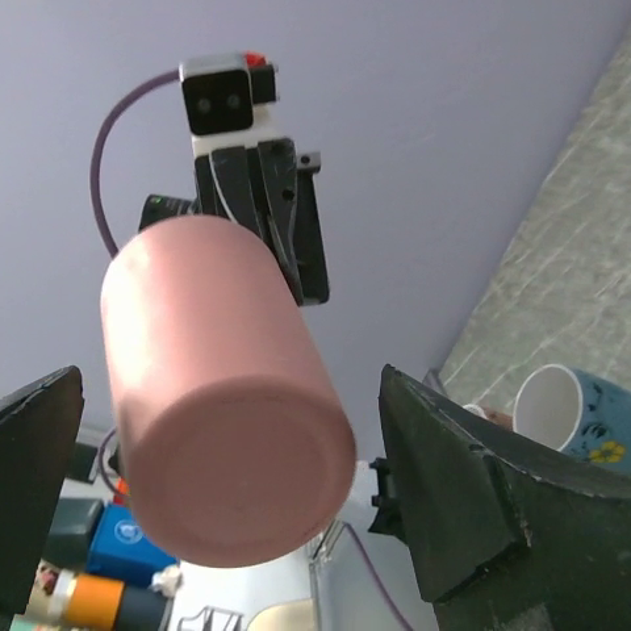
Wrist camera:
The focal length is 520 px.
Sideways move to line up with the blue cup at (597, 423), please.

The TCP must translate sideways to align with the blue cup at (597, 423), by 276 millimeters to the right.

After a 80 millimeters push forward along its pointing axis, is the end effector still shy of the blue cup at (597, 423)?

Yes

